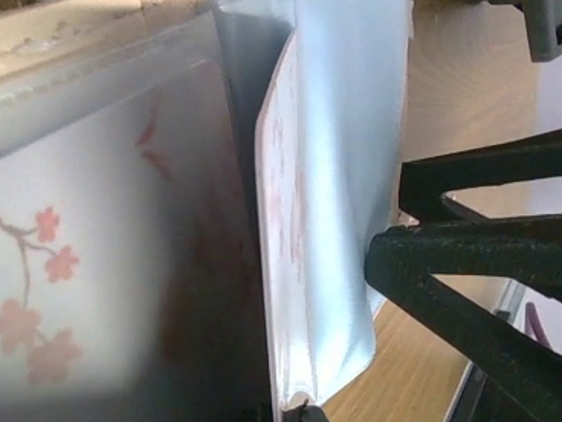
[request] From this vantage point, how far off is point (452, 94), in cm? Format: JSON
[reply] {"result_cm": 24.9}
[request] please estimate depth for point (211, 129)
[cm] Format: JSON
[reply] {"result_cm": 9.2}
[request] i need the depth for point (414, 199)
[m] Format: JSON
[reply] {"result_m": 0.185}
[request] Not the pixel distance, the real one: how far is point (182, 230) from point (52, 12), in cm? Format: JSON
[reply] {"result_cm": 3.5}
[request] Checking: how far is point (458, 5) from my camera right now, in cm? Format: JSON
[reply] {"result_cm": 24.2}
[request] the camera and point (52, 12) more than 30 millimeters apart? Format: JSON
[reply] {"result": true}
